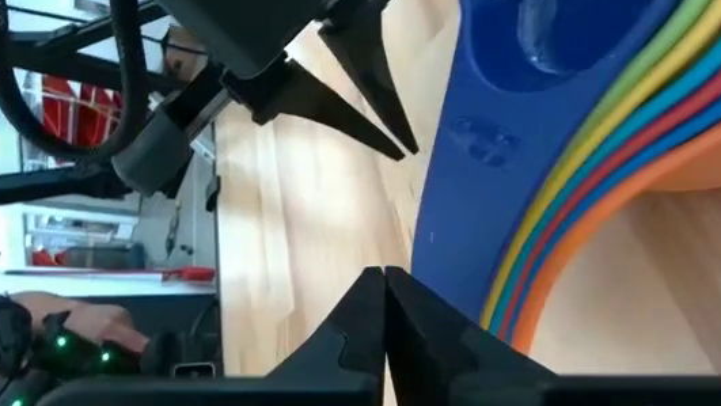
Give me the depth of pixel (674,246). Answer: 13.7 centimetres.
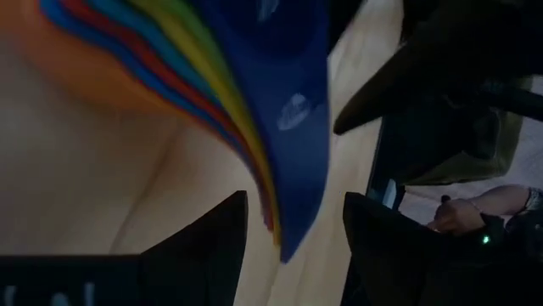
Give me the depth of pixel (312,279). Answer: 27.4 centimetres.
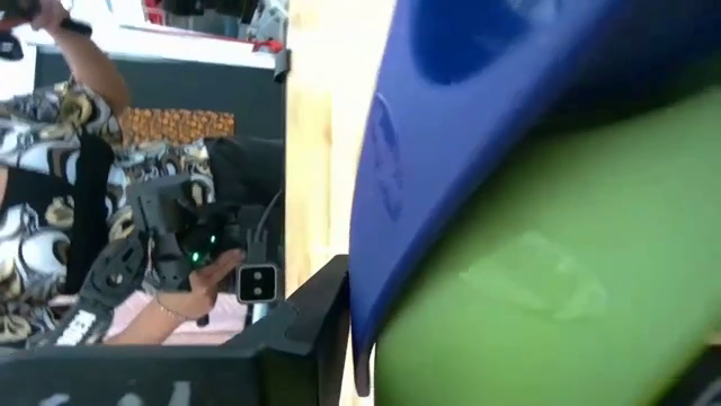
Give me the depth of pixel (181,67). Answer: 231.1 centimetres.
